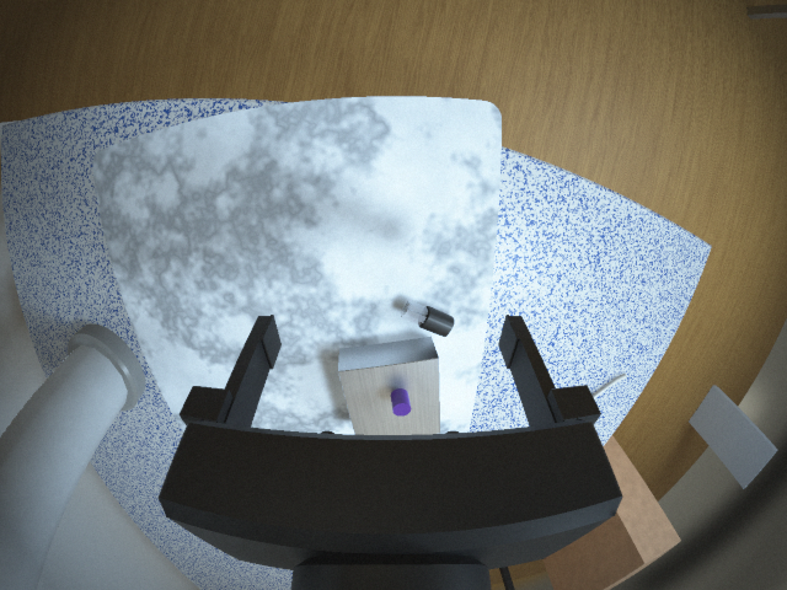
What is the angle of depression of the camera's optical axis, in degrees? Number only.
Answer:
64
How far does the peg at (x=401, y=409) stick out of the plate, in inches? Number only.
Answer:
0.6
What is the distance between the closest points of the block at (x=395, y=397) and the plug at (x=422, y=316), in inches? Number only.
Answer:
0.3
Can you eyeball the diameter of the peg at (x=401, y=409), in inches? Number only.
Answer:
0.5
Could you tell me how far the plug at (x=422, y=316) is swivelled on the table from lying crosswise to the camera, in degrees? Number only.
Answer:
28
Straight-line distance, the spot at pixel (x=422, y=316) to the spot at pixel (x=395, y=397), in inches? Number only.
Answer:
2.3
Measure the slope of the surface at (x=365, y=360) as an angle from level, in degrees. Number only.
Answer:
90
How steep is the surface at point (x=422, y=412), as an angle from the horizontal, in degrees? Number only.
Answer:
0
